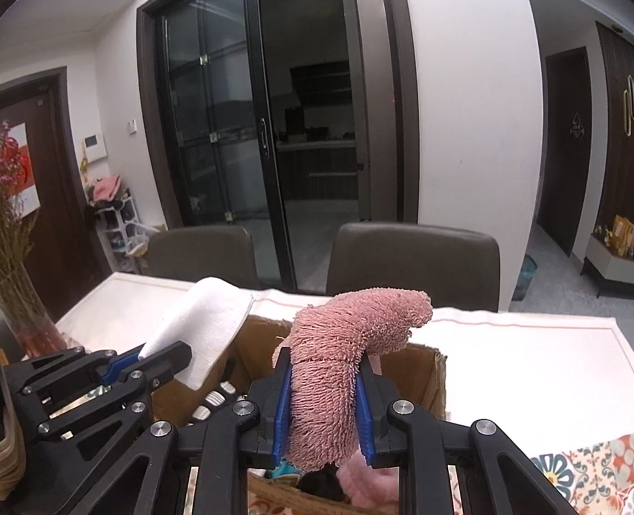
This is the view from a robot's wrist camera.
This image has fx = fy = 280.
Of the pair the fuzzy pink cloth at <340, 346> and the surface at <397, 186>, the one farther out is the surface at <397, 186>.
The nearer to the camera, of the white cloth at <203, 328> and the surface at <190, 112>, is the white cloth at <203, 328>.
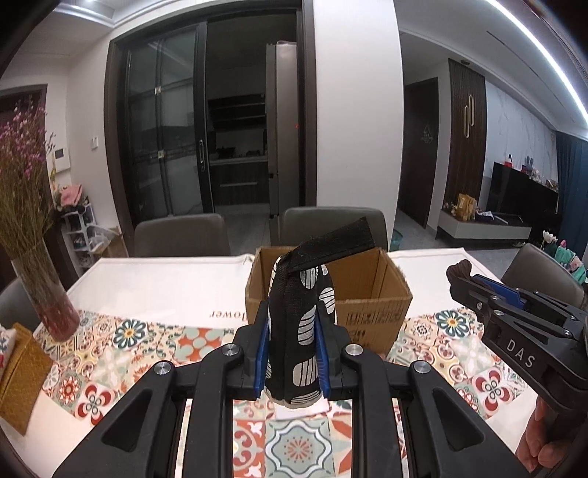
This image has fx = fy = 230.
Of the pair the surface at <425, 171> and the patterned tabletop at <147, 342>, the one farther out is the surface at <425, 171>.
The nearer to the camera, of the black oven mitt at <301, 312> and the surface at <311, 92>, is the black oven mitt at <301, 312>.
